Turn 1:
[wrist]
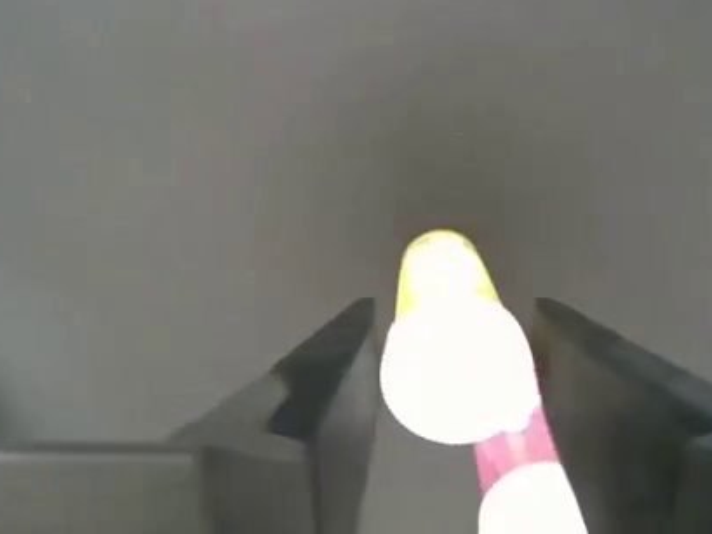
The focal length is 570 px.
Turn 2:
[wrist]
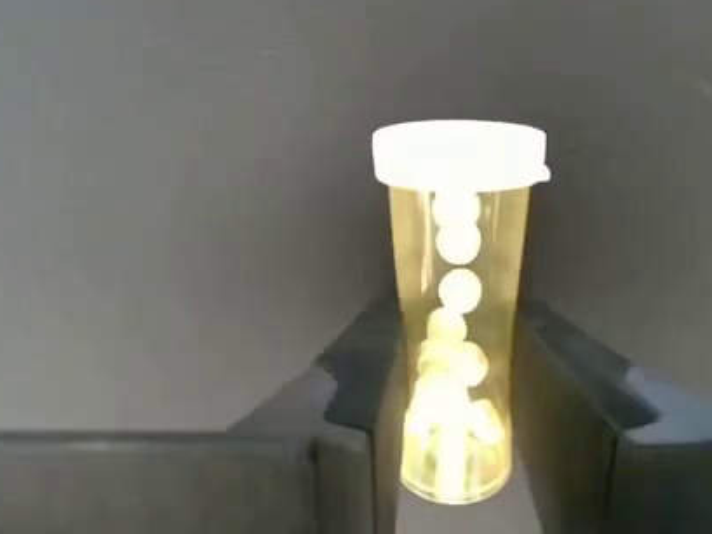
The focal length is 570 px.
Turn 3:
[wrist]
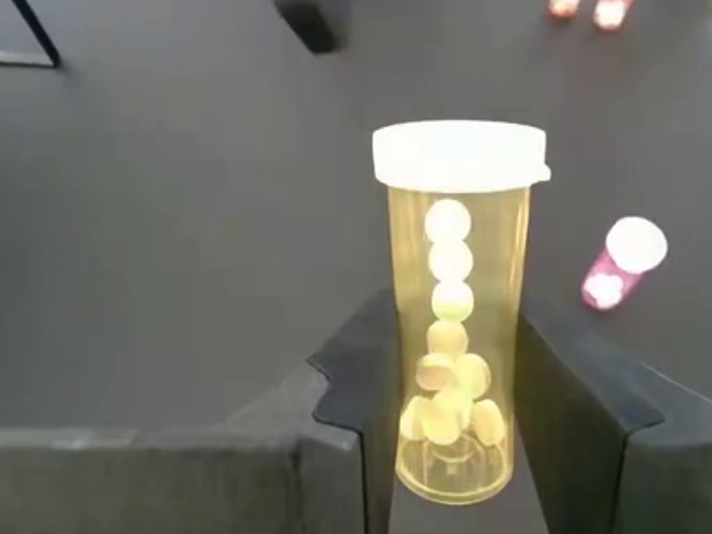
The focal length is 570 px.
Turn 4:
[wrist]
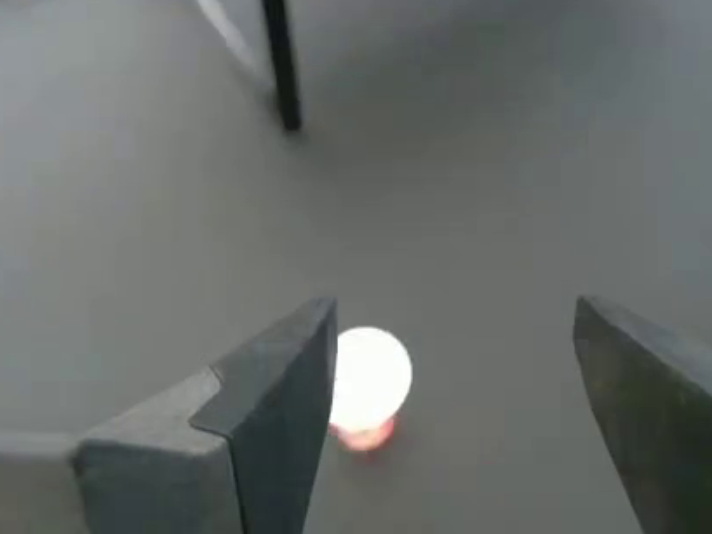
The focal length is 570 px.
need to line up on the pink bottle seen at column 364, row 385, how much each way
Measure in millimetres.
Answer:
left: 20, down: 43
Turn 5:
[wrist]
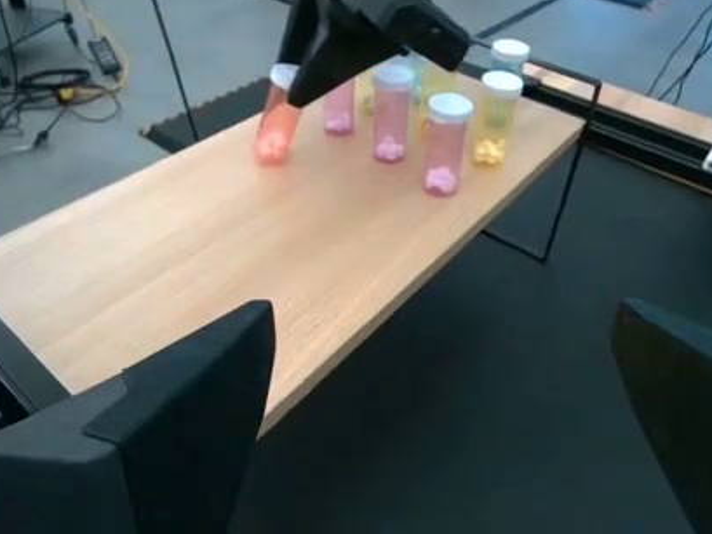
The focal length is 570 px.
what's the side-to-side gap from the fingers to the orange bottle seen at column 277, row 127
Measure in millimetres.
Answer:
left: 93
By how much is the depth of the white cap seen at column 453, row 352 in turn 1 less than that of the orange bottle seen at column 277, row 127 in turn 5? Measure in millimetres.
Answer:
289
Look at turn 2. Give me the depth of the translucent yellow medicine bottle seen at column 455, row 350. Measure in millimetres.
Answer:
88
